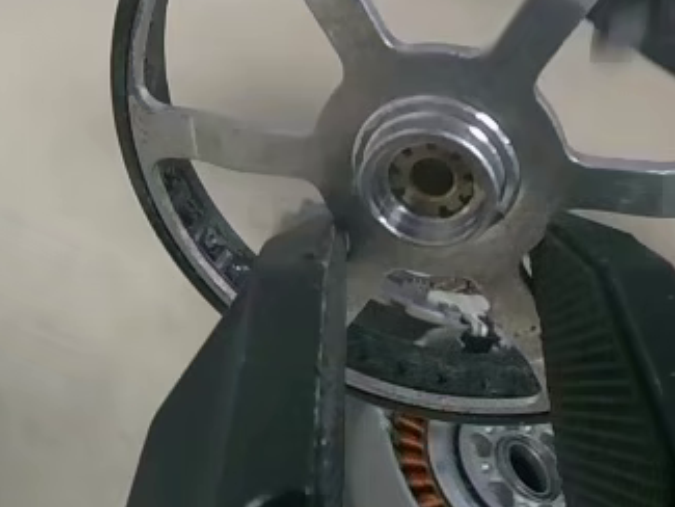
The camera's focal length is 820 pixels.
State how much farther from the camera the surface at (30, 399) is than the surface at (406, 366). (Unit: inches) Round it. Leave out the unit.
3
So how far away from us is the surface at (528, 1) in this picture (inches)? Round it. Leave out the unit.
3
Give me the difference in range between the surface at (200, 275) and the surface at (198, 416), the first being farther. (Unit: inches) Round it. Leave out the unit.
2
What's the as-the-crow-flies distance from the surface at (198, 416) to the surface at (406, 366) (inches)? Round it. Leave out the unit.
2
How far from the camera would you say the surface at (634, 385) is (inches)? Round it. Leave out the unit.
3
